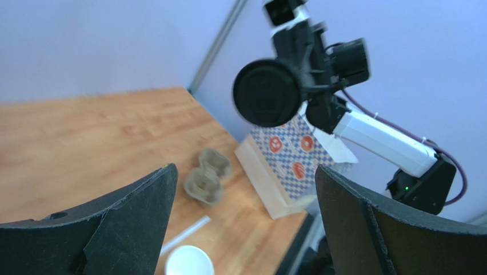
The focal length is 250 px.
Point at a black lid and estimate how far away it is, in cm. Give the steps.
Location: (267, 100)
Edge pixels: (262, 60), (271, 127)
Apparent size = √((271 - 262)² + (127 - 60)²) = 68 px
Real size ≈ 8.1 cm
Distance from the camera = focal length × real size / apparent size = 250 × 8.1 / 68 = 29.8 cm
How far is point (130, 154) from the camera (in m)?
0.641
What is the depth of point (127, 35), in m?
0.656
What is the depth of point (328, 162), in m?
0.643
